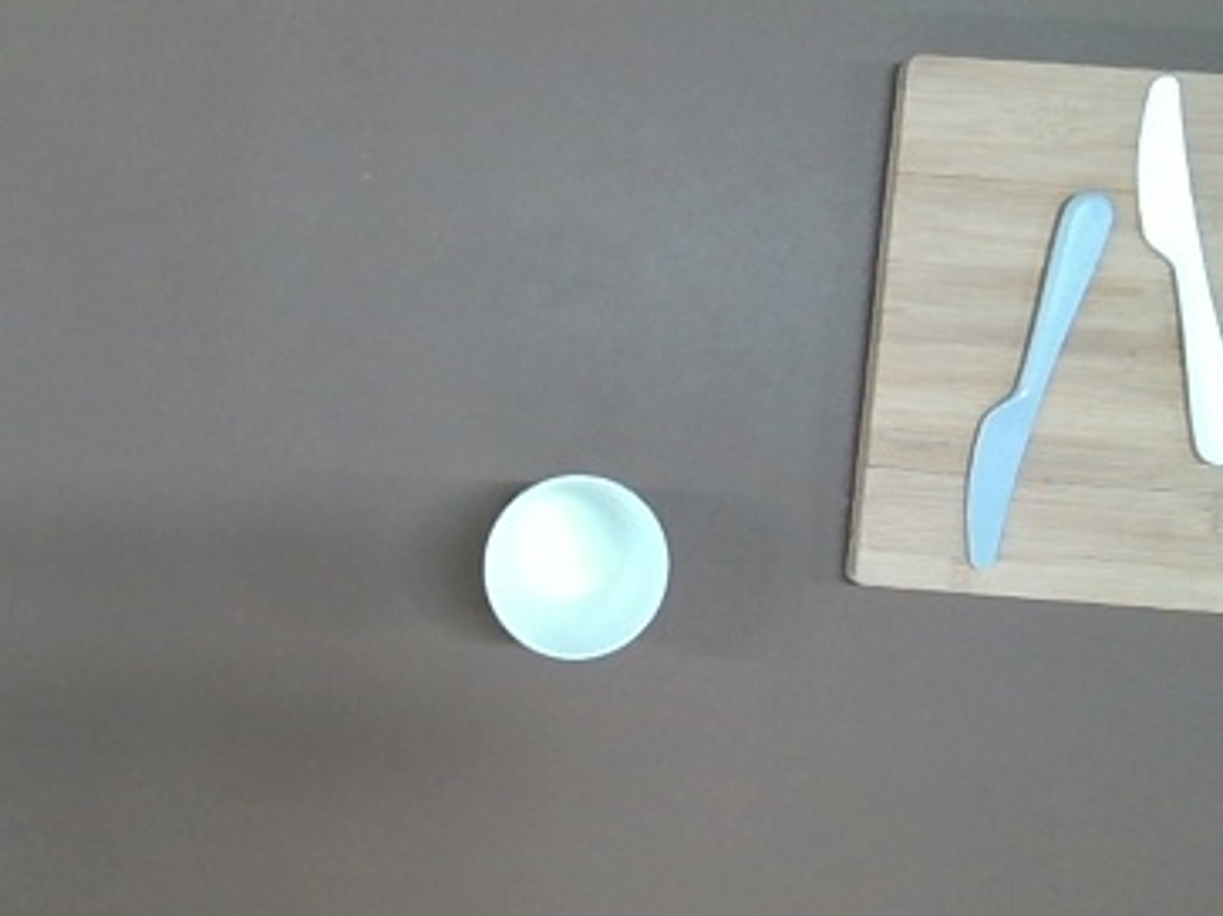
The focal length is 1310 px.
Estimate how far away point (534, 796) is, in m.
0.635
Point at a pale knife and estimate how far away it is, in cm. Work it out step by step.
Pixel: (1160, 153)
Opposite edges: (1148, 99), (1221, 462)
Apparent size = √((1221 - 1148)² + (462 - 99)²) = 370 px
Physical size ≈ 16.8 cm
Distance = focal length · physical size / apparent size = 1310 · 16.8 / 370 = 59.5 cm
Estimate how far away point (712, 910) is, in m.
0.638
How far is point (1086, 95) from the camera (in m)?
0.581
